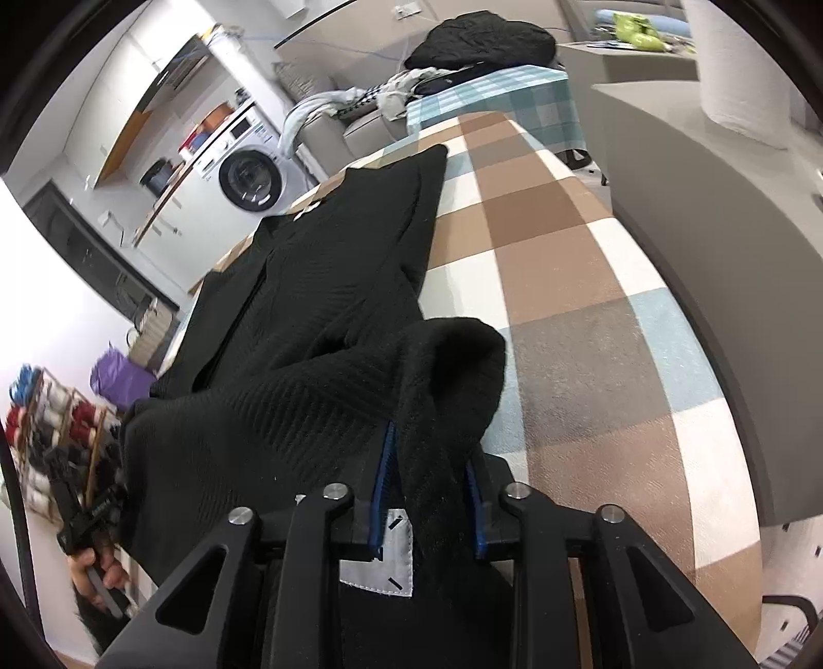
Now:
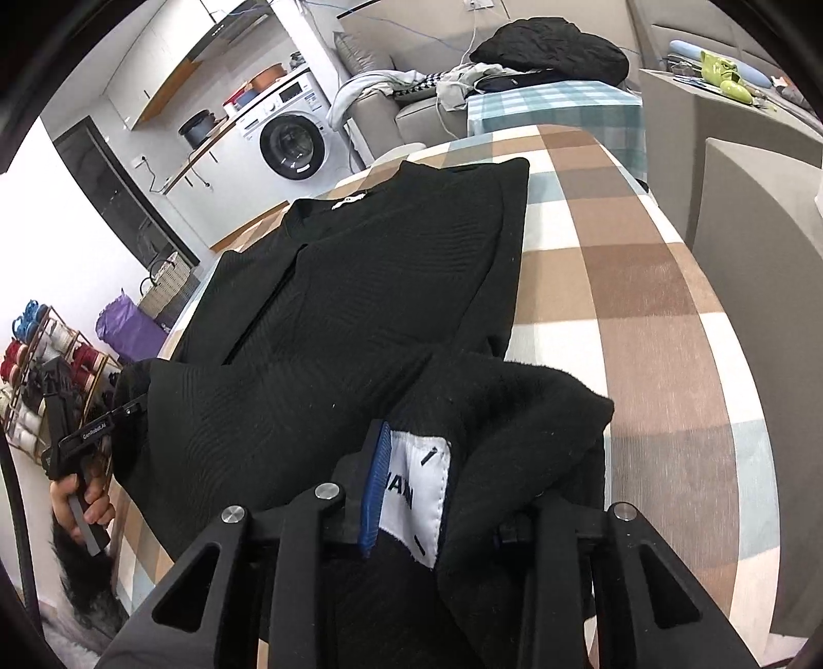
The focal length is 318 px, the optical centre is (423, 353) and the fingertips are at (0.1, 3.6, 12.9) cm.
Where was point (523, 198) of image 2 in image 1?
[440, 177]
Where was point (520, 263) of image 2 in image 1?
[435, 225]
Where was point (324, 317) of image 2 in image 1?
[294, 302]
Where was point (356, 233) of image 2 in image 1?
[314, 230]
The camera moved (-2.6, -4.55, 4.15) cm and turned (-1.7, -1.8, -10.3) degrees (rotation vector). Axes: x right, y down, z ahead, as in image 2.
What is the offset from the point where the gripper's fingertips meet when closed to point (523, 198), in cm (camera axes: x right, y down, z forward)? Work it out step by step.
In image 1: (440, 177)
Lens distortion: too large to triangulate
Depth by eye ≈ 21.1 cm
Right of the camera ≈ 7.6 cm
Down from the camera ≈ -11.6 cm
From the fingertips = (right, down, depth) - fingertips = (7.6, -11.6, 21.1) - (0.1, 3.6, 12.9) = (7.5, -15.2, 8.2) cm
Between the fingers? no
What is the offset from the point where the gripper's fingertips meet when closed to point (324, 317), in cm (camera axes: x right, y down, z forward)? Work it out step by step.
In image 1: (294, 302)
Lens distortion: too large to triangulate
Depth by eye ≈ 21.0 cm
Right of the camera ≈ -6.8 cm
Down from the camera ≈ -2.4 cm
From the fingertips = (right, down, depth) - fingertips = (-6.8, -2.4, 21.0) - (0.1, 3.6, 12.9) = (-6.9, -6.0, 8.1) cm
Between the fingers? no
